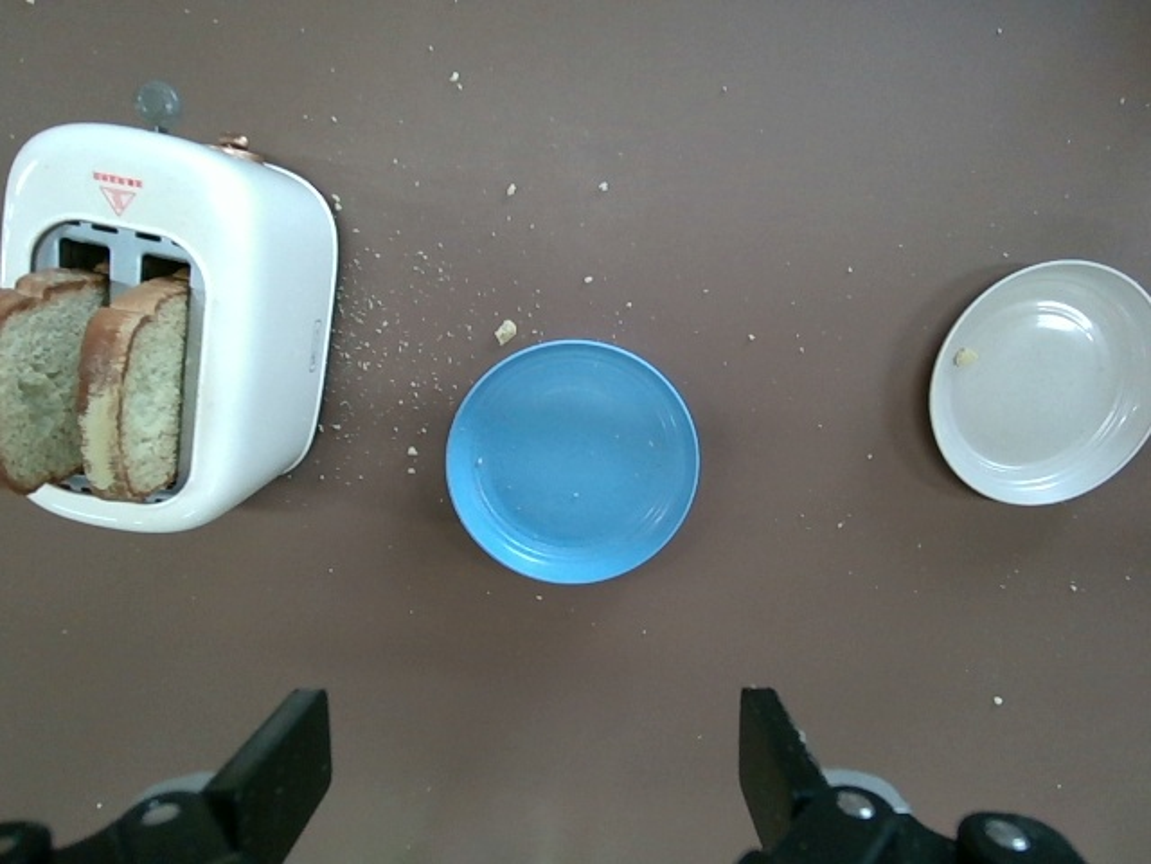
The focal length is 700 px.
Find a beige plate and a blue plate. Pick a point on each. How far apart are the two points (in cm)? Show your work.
Beige plate: at (1043, 378), depth: about 57.0 cm
Blue plate: at (572, 459), depth: about 56.9 cm
Gap across the image: about 39.4 cm
Depth gap = 57.0 - 56.9 = 0.1 cm
Straight-line distance = sqrt(gap across the image^2 + depth gap^2) = sqrt(39.4^2 + 0.1^2) = 39.4 cm
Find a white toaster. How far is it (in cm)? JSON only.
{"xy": [261, 290], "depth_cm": 39.2}
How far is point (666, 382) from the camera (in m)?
0.535
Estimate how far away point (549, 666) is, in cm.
61.8
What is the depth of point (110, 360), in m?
0.313
